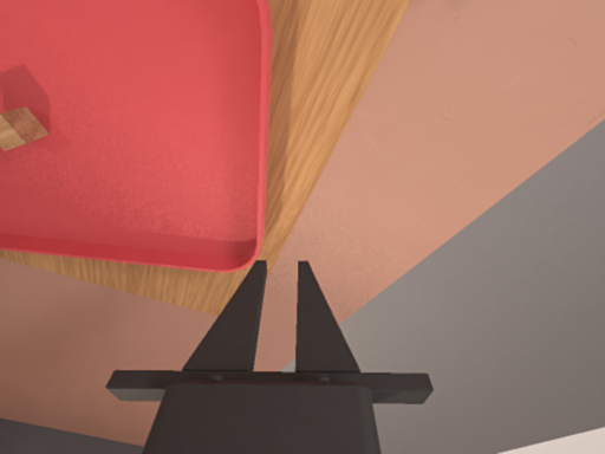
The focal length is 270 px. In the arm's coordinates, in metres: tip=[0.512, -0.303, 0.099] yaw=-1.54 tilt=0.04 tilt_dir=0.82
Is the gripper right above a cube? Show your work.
Cube: pixel (19, 128)
Where the gripper would land: (292, 187)
Offset right in the picture ≈ -0.172 m
Offset up in the picture ≈ 0.047 m
Picture right, in the arm's axes = (cos(yaw), sin(yaw)) = (cos(-1.54), sin(-1.54)) = (0.031, -1.000)
Picture up, in the arm's axes = (-sin(yaw), cos(yaw)) = (1.000, 0.031)
Move = offset right · picture right + offset up · picture up = -0.172 · (0.031, -1.000) + 0.047 · (1.000, 0.031) = (0.042, 0.173) m
Target = tip + move = (0.512, -0.303) + (0.042, 0.173) = (0.554, -0.130) m
Distance to move = √(0.042² + 0.173²) = 0.178 m
Lined up (within 0.02 m)? 0.178 ≥ 0.02, so no
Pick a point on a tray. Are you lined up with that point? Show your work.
Tray: pixel (137, 130)
Where the gripper would land: (292, 187)
Offset right in the picture ≈ -0.106 m
Offset up in the picture ≈ 0.042 m
Picture right, in the arm's axes = (cos(yaw), sin(yaw)) = (cos(-1.54), sin(-1.54)) = (0.031, -1.000)
Picture up, in the arm's axes = (-sin(yaw), cos(yaw)) = (1.000, 0.031)
Move = offset right · picture right + offset up · picture up = -0.106 · (0.031, -1.000) + 0.042 · (1.000, 0.031) = (0.039, 0.107) m
Target = tip + move = (0.512, -0.303) + (0.039, 0.107) = (0.551, -0.196) m
Distance to move = √(0.039² + 0.107²) = 0.114 m
Lined up (within 0.02 m)? 0.114 ≥ 0.02, so no
